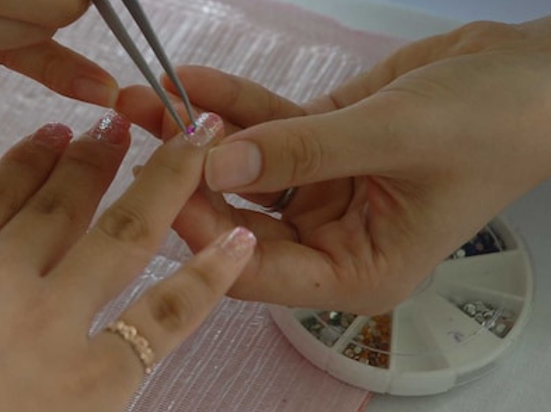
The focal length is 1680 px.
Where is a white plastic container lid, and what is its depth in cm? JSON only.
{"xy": [428, 323], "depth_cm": 51.5}
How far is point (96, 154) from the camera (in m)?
0.50
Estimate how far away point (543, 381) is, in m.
0.51
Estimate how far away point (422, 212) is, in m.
0.49
